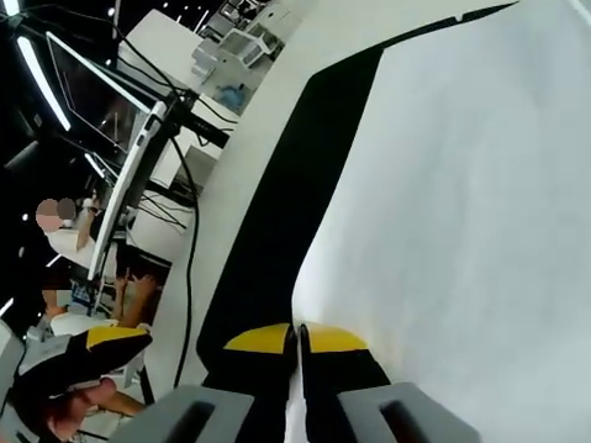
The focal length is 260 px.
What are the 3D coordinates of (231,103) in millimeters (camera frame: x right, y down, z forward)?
(-925, -1708, 3413)

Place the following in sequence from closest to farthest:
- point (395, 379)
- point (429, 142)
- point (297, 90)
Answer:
point (395, 379) → point (429, 142) → point (297, 90)

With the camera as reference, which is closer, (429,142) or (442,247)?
(442,247)

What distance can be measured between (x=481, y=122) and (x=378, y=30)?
191mm

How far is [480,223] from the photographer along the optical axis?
0.080 meters

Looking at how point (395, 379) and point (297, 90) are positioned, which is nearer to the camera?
point (395, 379)

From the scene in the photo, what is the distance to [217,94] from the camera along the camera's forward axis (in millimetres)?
3464

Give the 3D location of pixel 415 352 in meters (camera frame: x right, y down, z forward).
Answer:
(0.044, 0.048, 0.080)

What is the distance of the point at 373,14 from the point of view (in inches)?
9.24

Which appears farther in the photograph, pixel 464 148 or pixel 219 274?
pixel 219 274

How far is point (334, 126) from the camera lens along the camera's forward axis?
0.189 m

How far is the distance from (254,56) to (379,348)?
3176mm

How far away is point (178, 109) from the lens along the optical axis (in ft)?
1.264

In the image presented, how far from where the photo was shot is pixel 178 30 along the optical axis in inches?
125.55

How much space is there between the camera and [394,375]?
8.1cm

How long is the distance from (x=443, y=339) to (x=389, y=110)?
0.135 meters

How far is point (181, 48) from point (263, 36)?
187.0cm

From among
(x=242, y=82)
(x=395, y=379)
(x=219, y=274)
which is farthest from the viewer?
(x=242, y=82)

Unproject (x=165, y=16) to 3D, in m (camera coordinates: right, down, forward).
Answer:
(-2.296, -3.622, 3.121)

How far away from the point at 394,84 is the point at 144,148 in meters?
0.311

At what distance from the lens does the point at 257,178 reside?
0.255 meters

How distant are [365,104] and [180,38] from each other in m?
4.651

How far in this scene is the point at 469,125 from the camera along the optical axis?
0.098 metres
